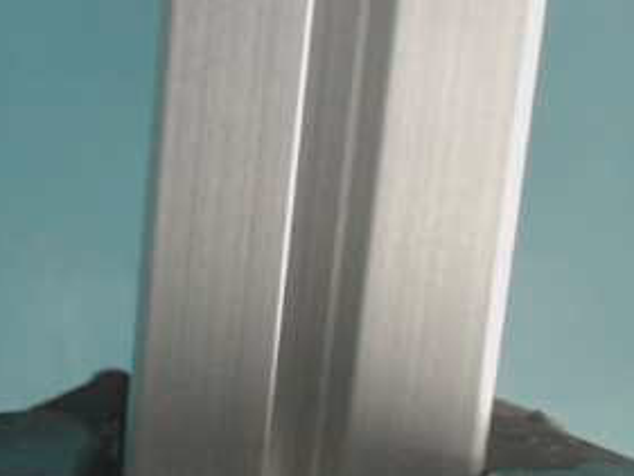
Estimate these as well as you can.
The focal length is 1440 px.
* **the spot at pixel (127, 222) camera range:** 19.3 inches.
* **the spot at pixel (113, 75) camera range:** 19.2 inches.
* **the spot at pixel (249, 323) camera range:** 4.4 inches.
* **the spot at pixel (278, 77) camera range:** 4.4 inches.
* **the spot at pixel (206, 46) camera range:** 4.3 inches.
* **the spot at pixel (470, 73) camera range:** 4.4 inches.
